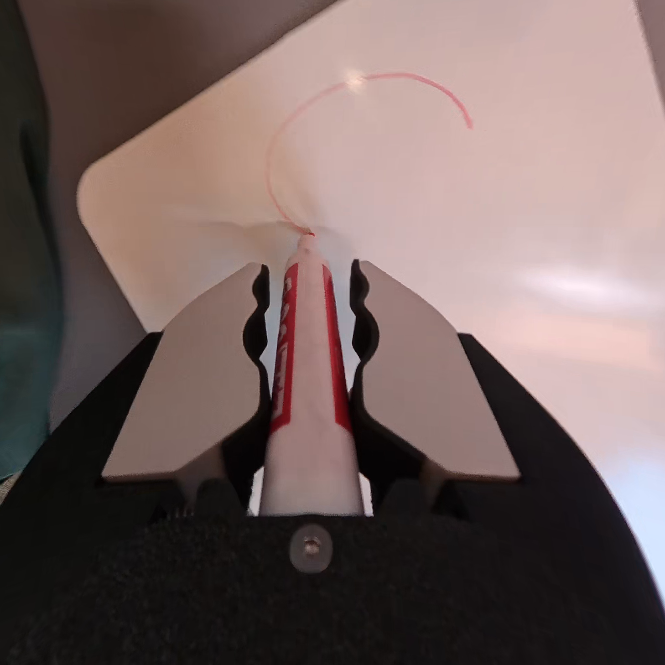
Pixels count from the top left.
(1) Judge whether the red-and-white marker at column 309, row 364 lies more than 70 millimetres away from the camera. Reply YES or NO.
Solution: YES
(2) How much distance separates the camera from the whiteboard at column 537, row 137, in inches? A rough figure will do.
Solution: 5 inches
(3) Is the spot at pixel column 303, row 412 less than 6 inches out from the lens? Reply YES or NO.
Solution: YES
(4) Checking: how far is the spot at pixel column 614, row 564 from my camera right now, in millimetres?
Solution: 58 millimetres
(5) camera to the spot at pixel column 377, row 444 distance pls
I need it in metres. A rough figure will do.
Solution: 0.07 metres
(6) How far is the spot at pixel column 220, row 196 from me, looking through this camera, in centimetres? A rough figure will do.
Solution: 15 centimetres
